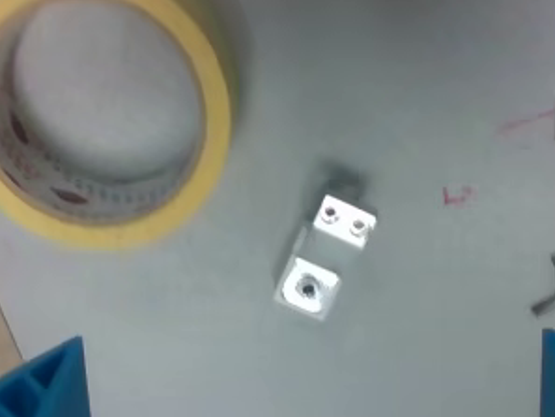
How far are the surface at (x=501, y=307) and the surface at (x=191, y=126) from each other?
~15.0 cm

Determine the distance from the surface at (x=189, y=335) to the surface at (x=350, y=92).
~12.4 cm

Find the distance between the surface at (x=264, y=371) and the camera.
~48.6 cm

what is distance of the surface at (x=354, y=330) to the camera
~47.9 cm

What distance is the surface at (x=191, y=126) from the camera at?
~45.5 cm

